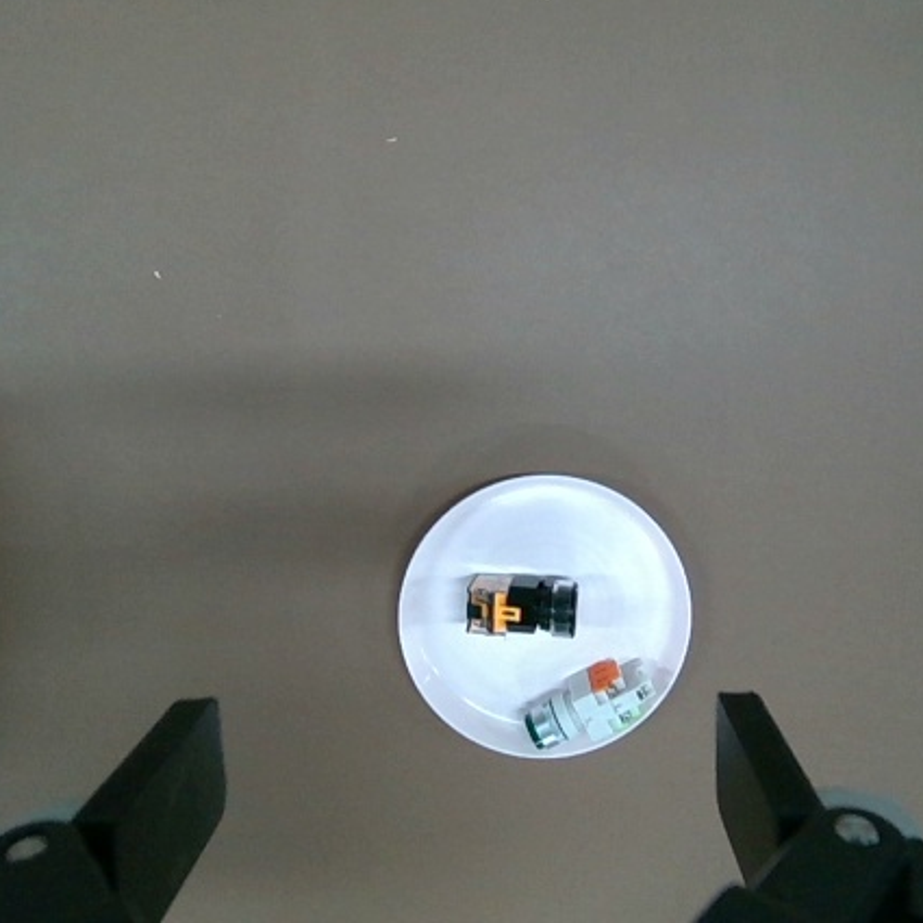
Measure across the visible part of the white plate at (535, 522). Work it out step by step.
Physical size ≈ 18.4 cm
Edges: (400, 616), (689, 616)
Size in pixels = 689 - 400 = 289 px
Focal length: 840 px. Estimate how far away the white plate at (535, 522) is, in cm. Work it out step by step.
Distance = focal length × physical size / size in pixels = 840 × 18.4 / 289 = 53.5 cm
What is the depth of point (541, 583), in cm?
52.7
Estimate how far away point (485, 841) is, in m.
0.56
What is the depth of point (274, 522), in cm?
53.7
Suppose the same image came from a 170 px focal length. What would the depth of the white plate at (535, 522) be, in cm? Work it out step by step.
Distance = focal length × physical size / size in pixels = 170 × 18.4 / 289 = 10.8 cm
